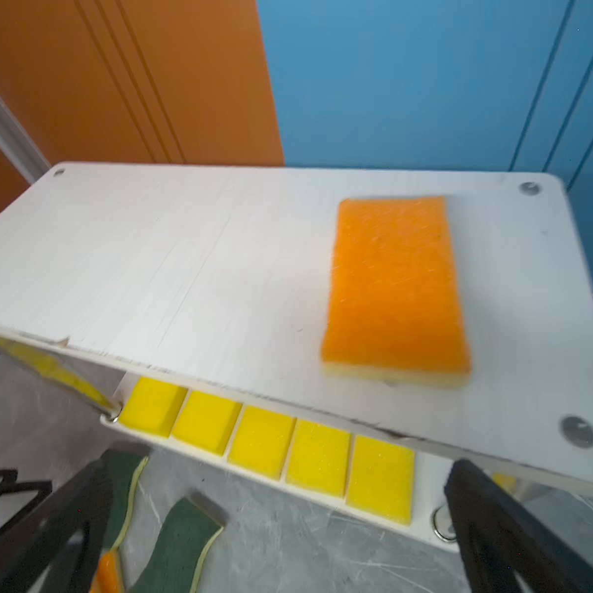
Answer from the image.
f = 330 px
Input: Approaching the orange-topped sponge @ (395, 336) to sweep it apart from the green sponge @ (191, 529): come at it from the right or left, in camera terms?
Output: Left
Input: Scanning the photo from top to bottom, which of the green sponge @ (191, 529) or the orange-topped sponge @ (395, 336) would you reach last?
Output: The green sponge
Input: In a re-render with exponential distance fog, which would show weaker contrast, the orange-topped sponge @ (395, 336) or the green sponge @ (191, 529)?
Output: The green sponge
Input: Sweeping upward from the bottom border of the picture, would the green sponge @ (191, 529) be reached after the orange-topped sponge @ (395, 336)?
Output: No
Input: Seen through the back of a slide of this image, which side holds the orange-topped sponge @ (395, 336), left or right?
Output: Left
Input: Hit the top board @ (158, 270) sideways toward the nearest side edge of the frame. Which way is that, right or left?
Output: Left
